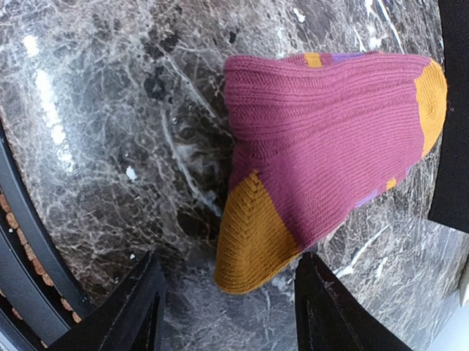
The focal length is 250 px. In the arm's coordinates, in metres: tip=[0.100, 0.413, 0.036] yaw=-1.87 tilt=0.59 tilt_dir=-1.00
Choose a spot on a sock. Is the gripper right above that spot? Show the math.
Sock: at (333, 128)
Going straight down, the gripper lands at: (218, 251)
Offset right in the image: about 0.051 m
Offset up in the image: about 0.046 m
Image right, in the arm's axes = (cos(yaw), sin(yaw)) = (cos(-1.87), sin(-1.87)) = (-0.295, -0.956)
Image up, in the arm's axes = (-sin(yaw), cos(yaw)) = (0.956, -0.295)
Move = offset right * image right + offset up * image up = 0.051 * (-0.295, -0.956) + 0.046 * (0.956, -0.295) = (0.029, -0.062) m
New position = tip + move = (0.100, 0.413) + (0.029, -0.062) = (0.129, 0.351) m
Length of the move = sqrt(0.029^2 + (-0.062)^2) = 0.068 m
Lined up (within 0.02 m)? 0.068 >= 0.02, so no
